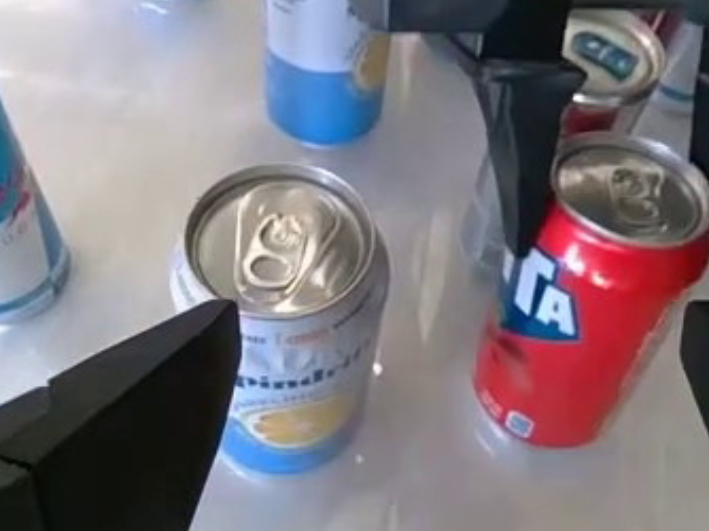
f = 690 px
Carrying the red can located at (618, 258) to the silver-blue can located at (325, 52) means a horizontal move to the left in the frame.
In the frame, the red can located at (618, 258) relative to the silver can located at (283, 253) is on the right.
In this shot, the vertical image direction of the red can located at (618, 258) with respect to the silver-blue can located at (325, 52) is down.
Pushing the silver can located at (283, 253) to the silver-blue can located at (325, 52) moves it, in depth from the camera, farther
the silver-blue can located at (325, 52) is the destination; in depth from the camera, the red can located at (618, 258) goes farther
